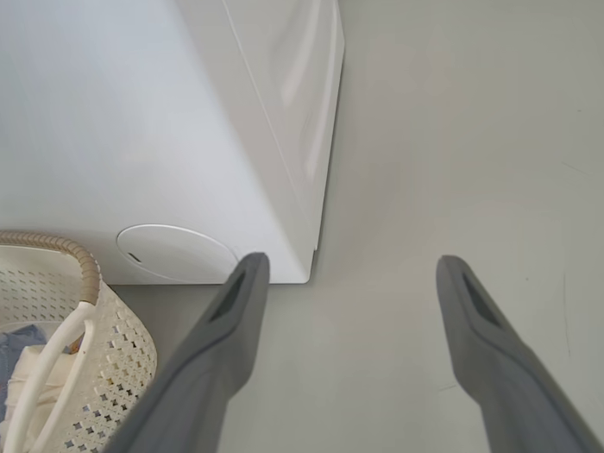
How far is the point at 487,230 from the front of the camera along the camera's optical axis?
40.3 cm

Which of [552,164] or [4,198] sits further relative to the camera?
[552,164]

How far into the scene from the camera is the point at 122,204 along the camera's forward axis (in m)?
0.326

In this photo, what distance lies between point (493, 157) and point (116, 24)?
15.45 inches

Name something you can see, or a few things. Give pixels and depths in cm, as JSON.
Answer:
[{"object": "white washing machine", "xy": [132, 60], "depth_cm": 21.4}]

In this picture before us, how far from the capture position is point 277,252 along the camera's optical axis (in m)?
0.355

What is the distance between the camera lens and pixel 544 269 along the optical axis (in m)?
0.367

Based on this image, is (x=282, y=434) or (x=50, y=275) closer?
(x=282, y=434)

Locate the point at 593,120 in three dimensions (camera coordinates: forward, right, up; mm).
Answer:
(447, 328, 118)

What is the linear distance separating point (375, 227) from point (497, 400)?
1.218 ft

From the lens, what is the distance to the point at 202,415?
0.229 feet

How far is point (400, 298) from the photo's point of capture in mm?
389

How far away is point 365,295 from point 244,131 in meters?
0.207

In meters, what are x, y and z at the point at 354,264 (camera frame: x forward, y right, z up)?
(0.421, 0.052, -0.038)

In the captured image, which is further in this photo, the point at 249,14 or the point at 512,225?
the point at 512,225

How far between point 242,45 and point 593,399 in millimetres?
348

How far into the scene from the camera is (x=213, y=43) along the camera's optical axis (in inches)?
8.77

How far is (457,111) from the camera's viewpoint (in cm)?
50.8
